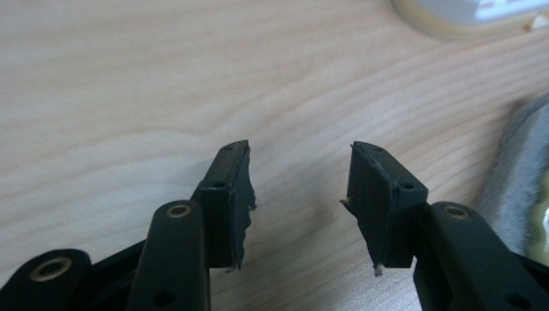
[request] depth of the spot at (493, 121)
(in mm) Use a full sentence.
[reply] From where the picture was taken, the spot at (493, 121) is about 145 mm away.
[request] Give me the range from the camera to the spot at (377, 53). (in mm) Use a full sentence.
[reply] From the viewpoint of this photo, the spot at (377, 53) is 163 mm away.
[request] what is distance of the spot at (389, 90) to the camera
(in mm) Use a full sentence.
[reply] Measured from the camera, the spot at (389, 90) is 151 mm away.
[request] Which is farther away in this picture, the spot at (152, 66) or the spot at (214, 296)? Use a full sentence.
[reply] Ranking the spot at (152, 66) and the spot at (214, 296) by depth, the farther comes out as the spot at (152, 66).
